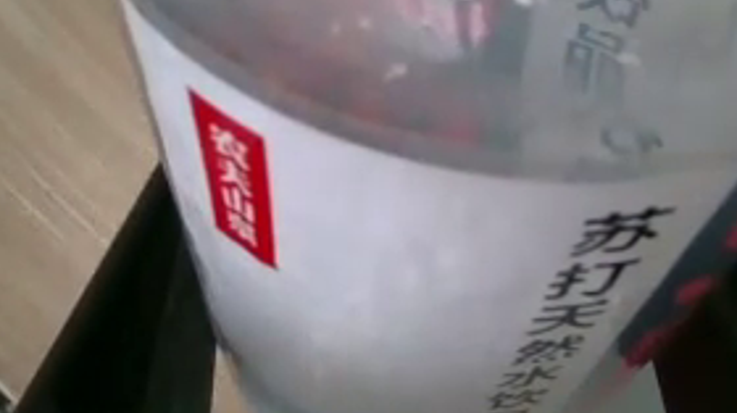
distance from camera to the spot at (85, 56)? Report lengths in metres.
Approximately 0.414 metres.
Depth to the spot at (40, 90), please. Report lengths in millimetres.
Approximately 401 millimetres.
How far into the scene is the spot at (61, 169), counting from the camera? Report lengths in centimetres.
Approximately 39.9 centimetres.
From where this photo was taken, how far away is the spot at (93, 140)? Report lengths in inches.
Approximately 16.1 inches.
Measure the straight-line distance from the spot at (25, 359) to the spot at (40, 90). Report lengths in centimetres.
Approximately 12.5 centimetres.
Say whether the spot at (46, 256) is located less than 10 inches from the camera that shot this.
No.
